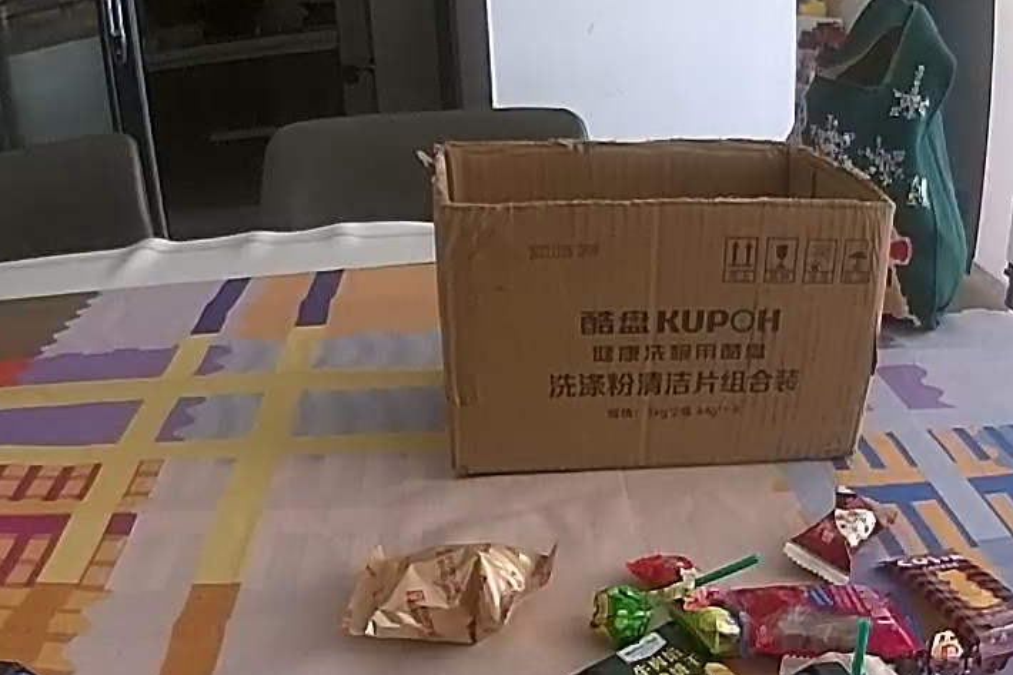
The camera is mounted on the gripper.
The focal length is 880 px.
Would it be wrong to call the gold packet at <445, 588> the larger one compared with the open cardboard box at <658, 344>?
Yes
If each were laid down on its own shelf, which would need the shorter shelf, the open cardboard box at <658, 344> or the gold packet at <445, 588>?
The gold packet
